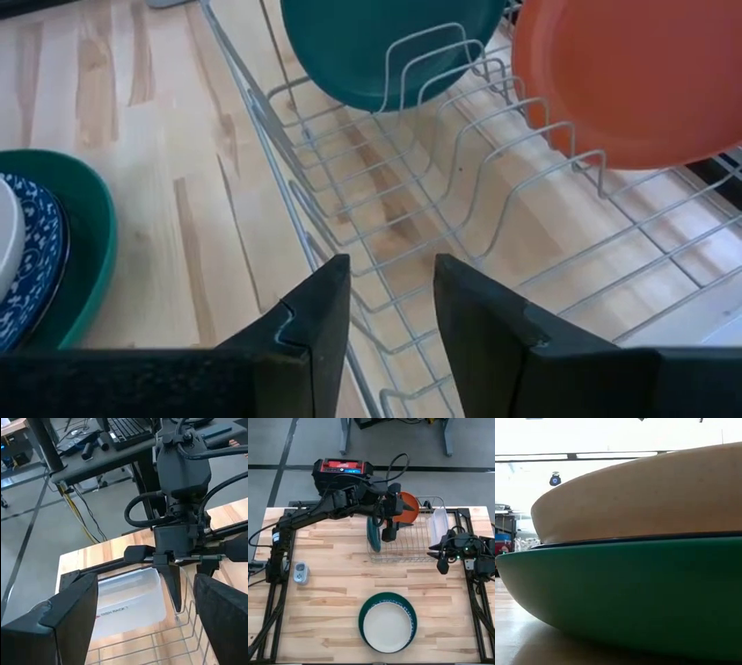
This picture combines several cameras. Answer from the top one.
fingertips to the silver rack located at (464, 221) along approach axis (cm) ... 17.4
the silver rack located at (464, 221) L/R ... right
